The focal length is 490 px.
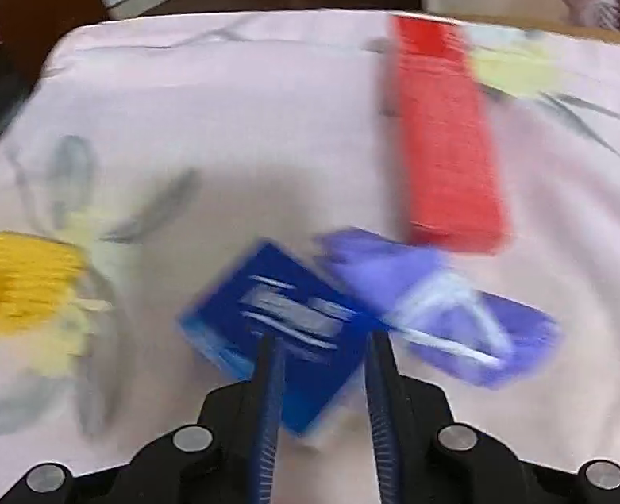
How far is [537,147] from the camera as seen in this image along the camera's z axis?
217 mm

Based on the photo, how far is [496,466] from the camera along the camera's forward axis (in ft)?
0.232

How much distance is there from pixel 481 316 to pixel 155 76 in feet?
0.897

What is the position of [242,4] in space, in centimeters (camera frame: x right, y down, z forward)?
(-20.4, -72.9, 130.4)

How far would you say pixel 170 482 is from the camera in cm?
6.8

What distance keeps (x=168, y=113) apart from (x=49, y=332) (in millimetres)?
156

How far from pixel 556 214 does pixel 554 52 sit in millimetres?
122

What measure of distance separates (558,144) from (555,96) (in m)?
0.044

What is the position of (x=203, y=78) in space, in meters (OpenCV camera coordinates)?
(-0.072, -0.116, 0.308)

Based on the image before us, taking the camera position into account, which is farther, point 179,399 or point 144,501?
point 179,399

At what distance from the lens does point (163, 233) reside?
0.818 ft

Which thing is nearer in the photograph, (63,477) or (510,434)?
(63,477)

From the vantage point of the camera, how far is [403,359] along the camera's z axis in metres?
0.188

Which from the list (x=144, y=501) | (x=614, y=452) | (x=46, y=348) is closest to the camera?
(x=144, y=501)

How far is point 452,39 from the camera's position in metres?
0.237

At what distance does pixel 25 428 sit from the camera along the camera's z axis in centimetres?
20.0

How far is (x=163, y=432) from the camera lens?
0.191 m
